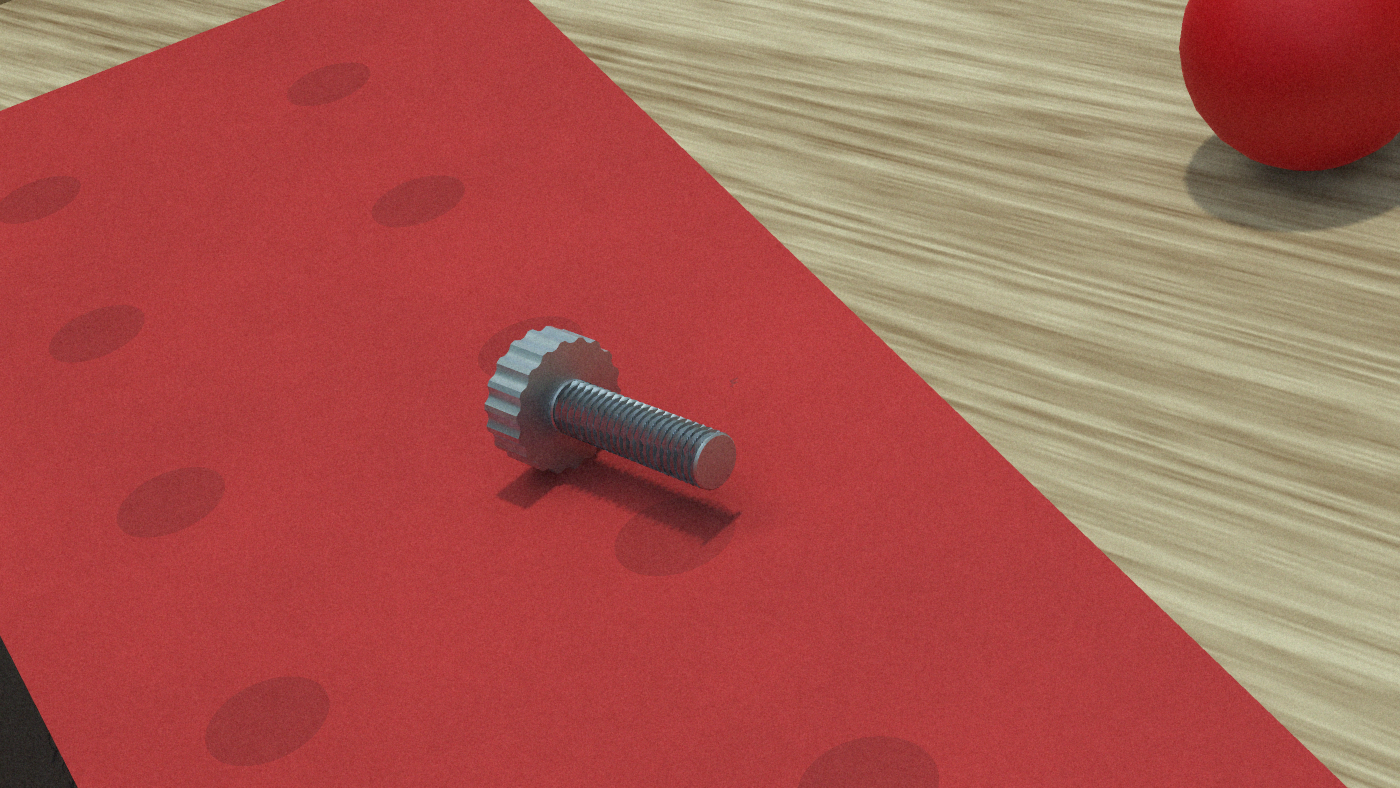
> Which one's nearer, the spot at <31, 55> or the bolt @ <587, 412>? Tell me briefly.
It looks like the bolt @ <587, 412> is nearer.
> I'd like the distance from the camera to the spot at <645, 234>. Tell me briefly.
Around 15.3 inches.
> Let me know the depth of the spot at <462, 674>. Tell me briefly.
About 12.2 inches from the camera.
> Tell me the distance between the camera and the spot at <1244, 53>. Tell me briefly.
The depth is 13.4 inches.
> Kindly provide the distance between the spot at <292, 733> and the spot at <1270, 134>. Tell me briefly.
Approximately 6.2 inches.
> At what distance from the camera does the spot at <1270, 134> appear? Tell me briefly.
Maybe 13.6 inches.
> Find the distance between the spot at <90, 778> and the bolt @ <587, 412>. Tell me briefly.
Around 3.1 inches.
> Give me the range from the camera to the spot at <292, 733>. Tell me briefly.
Roughly 12.1 inches.
